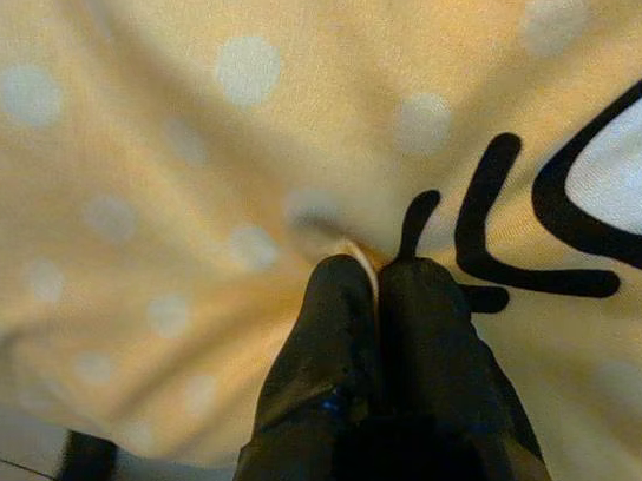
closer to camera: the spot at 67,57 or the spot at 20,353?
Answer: Closer: the spot at 67,57
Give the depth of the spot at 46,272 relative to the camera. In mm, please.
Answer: About 123 mm from the camera.
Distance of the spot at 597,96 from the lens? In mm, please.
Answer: Roughly 77 mm from the viewpoint.
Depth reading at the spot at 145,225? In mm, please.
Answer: I'd estimate 109 mm.
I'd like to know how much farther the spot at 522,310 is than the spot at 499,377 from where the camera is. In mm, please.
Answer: That's about 30 mm.
